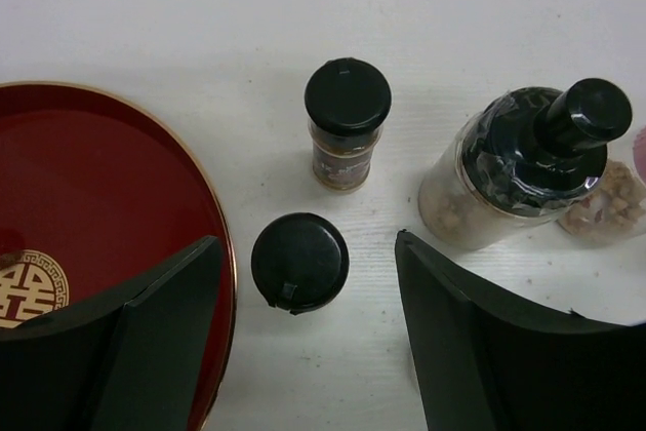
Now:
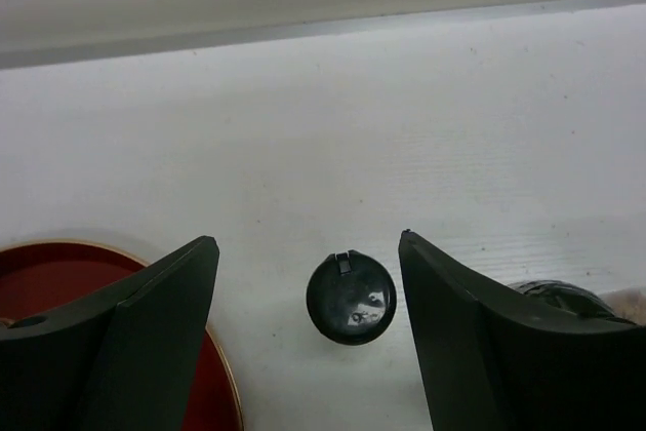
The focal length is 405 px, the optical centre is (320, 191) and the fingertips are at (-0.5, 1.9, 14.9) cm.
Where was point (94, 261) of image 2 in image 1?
[92, 112]
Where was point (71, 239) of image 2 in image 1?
[67, 82]
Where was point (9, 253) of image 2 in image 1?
[0, 94]
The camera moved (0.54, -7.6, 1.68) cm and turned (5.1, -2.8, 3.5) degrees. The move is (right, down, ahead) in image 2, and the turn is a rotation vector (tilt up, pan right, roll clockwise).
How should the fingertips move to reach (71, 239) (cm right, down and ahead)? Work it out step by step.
Match in image 1: (67, 82)
Lens distortion: small
With the camera's turn undone = (67, 82) rotated by (-5.1, 2.8, -3.5) degrees = (93, 137)
Shift in y = 137 - 239 = -102 px
Pixels from centre = 137 - 191 = -54 px
Depth = (focal length · move down - pixels from centre · move ahead) / shift = (405 · (-7.6) - (-54) · 1.68) / (-102) = (-3078 - (-90.72)) / (-102) = -2987.28 / (-102) = 29.3 cm
Right of the camera ≈ -18.3 cm
Down from the camera ≈ 3.5 cm
Offset = (right, down, depth) - fingertips = (-18.3, 3.5, 29.3) - (-0.5, 1.9, 14.9) = (-17.8, 1.6, 14.4) cm
Between the fingers? no
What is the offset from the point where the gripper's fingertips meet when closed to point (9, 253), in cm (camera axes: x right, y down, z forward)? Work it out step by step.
Match in image 1: (0, 94)
Lens distortion: small
With the camera's turn undone = (0, 94) rotated by (-5.1, 2.8, -3.5) degrees = (31, 152)
Shift in y = 152 - 253 = -101 px
Pixels from centre = 152 - 191 = -39 px
Depth = (focal length · move down - pixels from centre · move ahead) / shift = (405 · (-7.6) - (-39) · 1.68) / (-101) = (-3078 - (-65.52)) / (-101) = -3012.48 / (-101) = 29.8 cm
Right of the camera ≈ -23.3 cm
Down from the camera ≈ 4.7 cm
Offset = (right, down, depth) - fingertips = (-23.3, 4.7, 29.8) - (-0.5, 1.9, 14.9) = (-22.8, 2.8, 14.9) cm
Between the fingers? no
